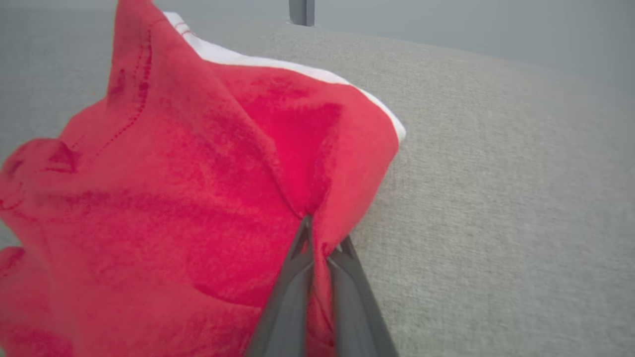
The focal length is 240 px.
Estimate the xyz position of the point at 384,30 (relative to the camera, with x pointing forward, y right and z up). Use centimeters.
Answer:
(50.6, 14.2, 35.2)

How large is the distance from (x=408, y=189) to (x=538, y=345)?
9.5 cm

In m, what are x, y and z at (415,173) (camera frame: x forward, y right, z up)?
(0.152, 0.062, 0.015)

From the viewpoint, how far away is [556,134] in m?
0.184

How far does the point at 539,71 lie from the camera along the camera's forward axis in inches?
9.77

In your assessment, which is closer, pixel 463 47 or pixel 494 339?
pixel 494 339

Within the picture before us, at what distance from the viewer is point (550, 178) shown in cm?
15.9

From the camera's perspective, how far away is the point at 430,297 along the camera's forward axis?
0.116 meters

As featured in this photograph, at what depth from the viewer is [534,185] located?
0.154m

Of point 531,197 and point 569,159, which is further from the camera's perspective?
point 569,159

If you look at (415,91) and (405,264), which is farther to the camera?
(415,91)

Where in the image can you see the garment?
(188,198)

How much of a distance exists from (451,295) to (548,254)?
6.6cm

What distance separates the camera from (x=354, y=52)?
23.7 cm

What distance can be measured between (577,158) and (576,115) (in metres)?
0.063

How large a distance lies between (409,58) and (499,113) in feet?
0.326

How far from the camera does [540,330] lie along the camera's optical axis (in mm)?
110

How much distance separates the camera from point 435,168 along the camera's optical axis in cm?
15.6
